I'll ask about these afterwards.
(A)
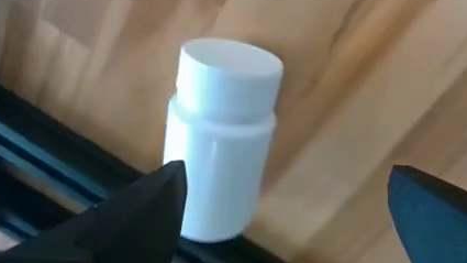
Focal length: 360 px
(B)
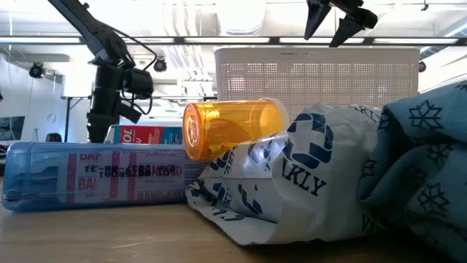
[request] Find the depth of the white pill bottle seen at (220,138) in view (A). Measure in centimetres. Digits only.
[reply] 11.9
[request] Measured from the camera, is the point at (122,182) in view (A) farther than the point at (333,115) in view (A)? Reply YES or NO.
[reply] YES
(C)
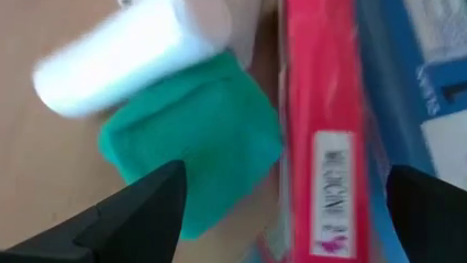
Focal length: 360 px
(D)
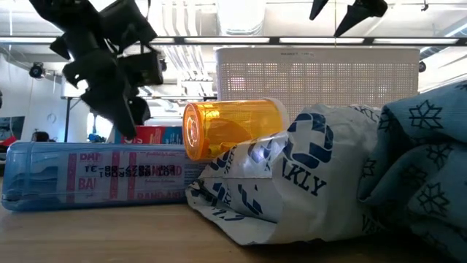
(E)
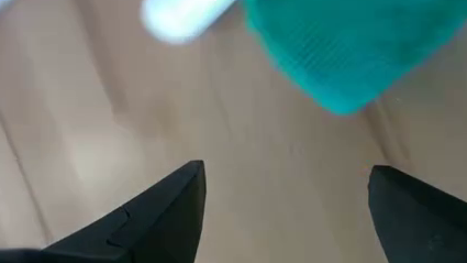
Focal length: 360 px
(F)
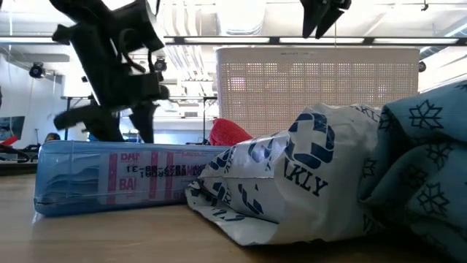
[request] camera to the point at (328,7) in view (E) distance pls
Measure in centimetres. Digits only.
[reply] 9.1
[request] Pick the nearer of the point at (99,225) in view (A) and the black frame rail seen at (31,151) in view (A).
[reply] point at (99,225) in view (A)
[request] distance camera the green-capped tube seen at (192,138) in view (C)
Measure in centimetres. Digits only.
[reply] 11.4
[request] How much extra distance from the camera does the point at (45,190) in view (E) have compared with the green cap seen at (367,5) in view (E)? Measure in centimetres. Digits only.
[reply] 14.3
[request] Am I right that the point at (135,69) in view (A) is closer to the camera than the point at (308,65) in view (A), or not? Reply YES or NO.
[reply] NO
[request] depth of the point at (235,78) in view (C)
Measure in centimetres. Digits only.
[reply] 12.0
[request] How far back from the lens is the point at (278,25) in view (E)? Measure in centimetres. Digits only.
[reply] 9.8
